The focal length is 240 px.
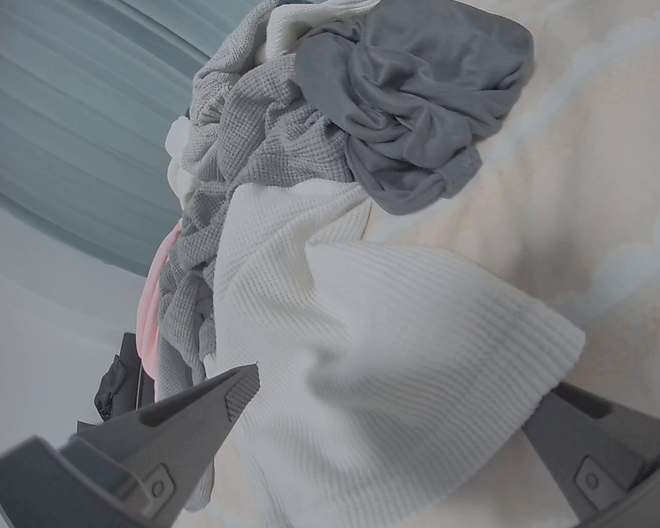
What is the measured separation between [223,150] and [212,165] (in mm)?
64

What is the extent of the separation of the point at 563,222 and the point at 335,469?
12.5 cm

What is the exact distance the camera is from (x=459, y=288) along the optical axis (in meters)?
0.07

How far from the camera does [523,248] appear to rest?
0.06m

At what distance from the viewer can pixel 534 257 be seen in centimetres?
5.9

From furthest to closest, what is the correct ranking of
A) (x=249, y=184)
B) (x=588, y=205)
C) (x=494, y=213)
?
1. (x=249, y=184)
2. (x=494, y=213)
3. (x=588, y=205)

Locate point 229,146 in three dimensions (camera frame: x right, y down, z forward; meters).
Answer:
(-0.070, -0.077, 0.150)

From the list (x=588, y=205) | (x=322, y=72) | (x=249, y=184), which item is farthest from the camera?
(x=249, y=184)

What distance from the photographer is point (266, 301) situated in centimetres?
12.1

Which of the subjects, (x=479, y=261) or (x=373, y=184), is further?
(x=373, y=184)

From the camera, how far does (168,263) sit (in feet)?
0.81

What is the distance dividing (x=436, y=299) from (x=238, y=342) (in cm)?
10.5

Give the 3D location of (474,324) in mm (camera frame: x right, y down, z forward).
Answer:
(46, 20, 68)

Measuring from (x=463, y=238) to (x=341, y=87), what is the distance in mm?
85

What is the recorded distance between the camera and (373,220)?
0.12 metres

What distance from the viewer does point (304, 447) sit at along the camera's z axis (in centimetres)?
10.4

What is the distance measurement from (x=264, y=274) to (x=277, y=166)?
0.06m

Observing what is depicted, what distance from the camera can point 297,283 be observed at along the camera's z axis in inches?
4.83

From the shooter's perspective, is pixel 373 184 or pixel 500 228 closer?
pixel 500 228

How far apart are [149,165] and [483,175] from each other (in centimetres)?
159.0

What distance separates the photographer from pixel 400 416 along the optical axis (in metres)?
0.08

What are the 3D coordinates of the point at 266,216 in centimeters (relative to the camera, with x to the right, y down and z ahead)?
(-3.3, -2.4, 12.3)

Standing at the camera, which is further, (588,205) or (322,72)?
(322,72)
